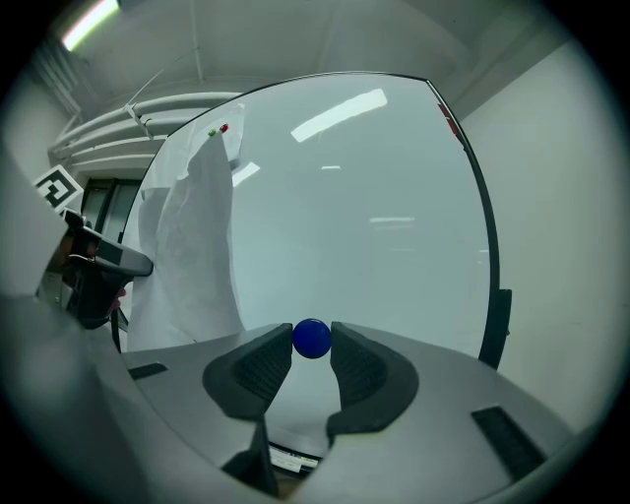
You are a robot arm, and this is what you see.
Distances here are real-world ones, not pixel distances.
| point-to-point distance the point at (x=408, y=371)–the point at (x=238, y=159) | 15 inches |
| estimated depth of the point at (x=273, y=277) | 7 inches |
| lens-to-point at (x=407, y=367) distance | 2 inches |
